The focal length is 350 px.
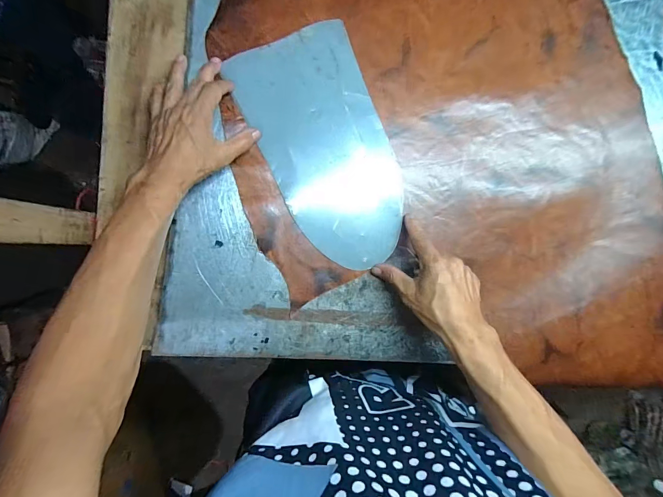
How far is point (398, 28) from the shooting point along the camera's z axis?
0.463m

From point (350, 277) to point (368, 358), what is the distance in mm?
105

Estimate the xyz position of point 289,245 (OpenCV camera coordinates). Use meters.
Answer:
(-0.052, -0.004, 0.440)

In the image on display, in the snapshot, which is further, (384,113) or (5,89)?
(5,89)

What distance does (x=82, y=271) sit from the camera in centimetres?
30.0

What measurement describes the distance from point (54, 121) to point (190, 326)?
1234 mm

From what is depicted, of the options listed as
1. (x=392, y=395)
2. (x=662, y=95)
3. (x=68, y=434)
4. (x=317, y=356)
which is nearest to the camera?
(x=68, y=434)

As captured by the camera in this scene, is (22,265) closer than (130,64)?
No

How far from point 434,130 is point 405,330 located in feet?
0.870

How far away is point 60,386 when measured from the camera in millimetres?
249

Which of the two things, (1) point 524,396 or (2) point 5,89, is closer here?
(1) point 524,396

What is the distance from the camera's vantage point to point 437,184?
46.6 cm

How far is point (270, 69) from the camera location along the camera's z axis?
0.443 m

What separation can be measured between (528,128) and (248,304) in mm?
442

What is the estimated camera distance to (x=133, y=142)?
423 millimetres

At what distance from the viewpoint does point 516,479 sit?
287mm

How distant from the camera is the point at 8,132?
1.079 meters

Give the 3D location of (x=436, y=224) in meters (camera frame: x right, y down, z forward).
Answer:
(0.139, -0.032, 0.464)

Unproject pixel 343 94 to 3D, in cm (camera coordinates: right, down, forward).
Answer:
(1.5, -19.9, 45.3)

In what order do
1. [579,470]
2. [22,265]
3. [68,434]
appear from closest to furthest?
1. [68,434]
2. [579,470]
3. [22,265]

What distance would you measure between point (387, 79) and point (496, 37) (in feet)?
0.550

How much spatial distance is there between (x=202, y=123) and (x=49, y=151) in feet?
3.908

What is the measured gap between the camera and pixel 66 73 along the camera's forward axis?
1227mm
